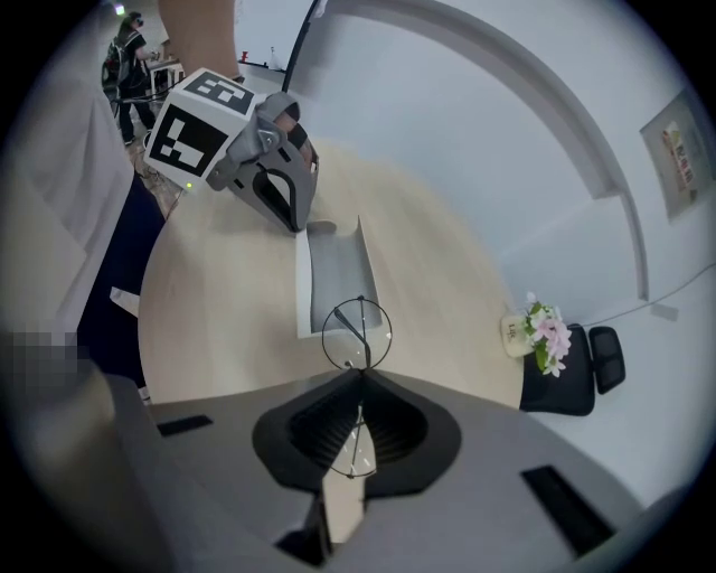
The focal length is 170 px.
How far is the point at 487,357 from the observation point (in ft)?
1.079

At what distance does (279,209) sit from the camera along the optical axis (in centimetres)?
18.9

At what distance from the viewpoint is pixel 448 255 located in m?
0.406

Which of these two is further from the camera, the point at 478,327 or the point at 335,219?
the point at 478,327

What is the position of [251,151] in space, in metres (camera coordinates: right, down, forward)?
(-0.098, -0.121, 0.111)

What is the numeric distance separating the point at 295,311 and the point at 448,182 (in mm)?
991

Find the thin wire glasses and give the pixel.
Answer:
(359, 332)

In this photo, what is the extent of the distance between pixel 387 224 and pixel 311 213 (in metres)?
0.159

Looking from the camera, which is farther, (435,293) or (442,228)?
(442,228)

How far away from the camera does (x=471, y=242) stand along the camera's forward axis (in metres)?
0.529

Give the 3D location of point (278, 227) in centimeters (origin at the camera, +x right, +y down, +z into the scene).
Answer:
(-12.3, -8.8, 22.8)

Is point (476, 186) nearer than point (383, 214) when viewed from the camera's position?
No

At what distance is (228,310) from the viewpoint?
0.536 feet

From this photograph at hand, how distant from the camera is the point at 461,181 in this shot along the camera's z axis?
727 mm

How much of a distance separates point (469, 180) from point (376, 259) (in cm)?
84.2

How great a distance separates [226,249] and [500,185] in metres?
1.083

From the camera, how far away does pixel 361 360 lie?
0.209m

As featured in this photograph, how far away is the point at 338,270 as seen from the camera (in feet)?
0.805
